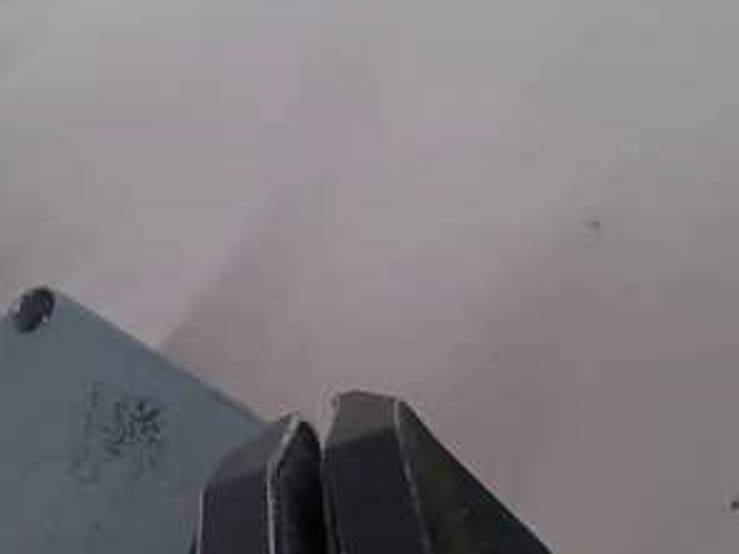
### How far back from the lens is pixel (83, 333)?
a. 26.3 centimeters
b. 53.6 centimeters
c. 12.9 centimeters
c.

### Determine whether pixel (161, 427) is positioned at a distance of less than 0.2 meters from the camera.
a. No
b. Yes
b.

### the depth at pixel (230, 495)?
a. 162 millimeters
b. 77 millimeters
b.

